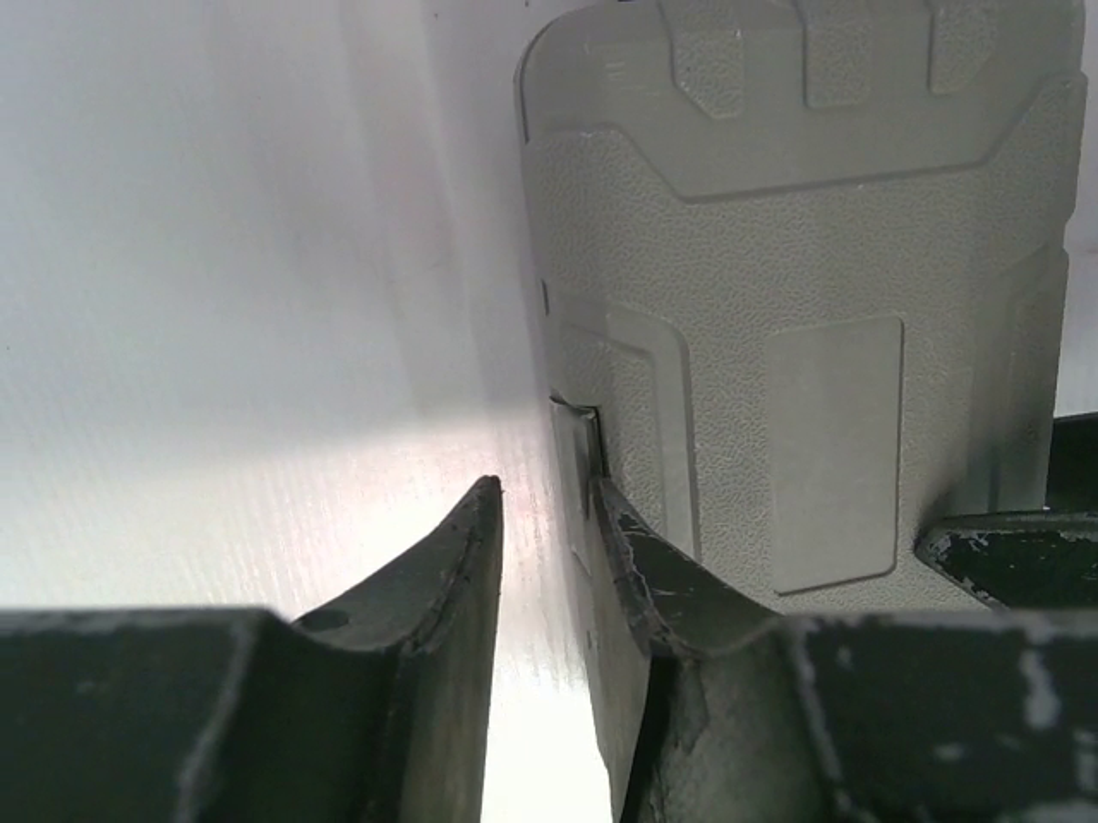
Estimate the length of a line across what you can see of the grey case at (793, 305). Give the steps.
True span ≈ 12.1 cm
Edges: (546, 305), (1062, 305)
Span in pixels = 1062 - 546 = 516 px
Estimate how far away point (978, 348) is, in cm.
15.1
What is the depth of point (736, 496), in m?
0.154
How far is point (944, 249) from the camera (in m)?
0.144
